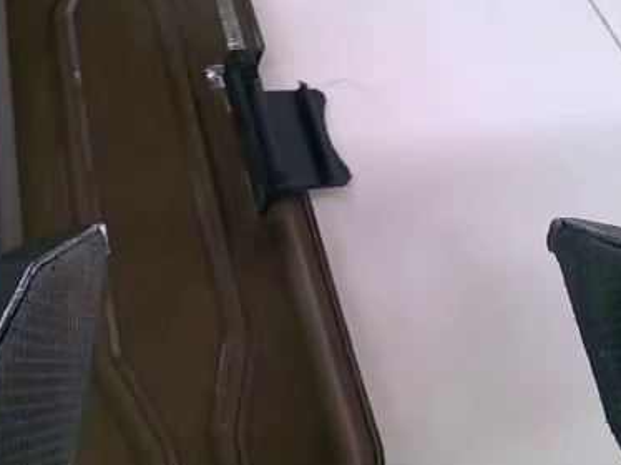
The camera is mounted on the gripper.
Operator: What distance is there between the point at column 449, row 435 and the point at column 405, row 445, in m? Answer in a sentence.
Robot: As the crow flies, the point at column 449, row 435 to the point at column 405, row 445 is 0.011 m.
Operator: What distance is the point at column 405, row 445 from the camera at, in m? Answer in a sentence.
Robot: Relative to the camera, the point at column 405, row 445 sits at a depth of 0.170 m.
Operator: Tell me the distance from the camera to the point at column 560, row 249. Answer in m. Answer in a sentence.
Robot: From where the picture was taken, the point at column 560, row 249 is about 0.104 m away.
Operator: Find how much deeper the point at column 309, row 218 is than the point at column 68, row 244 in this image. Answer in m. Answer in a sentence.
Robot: In this image, the point at column 309, row 218 is behind the point at column 68, row 244 by roughly 0.108 m.
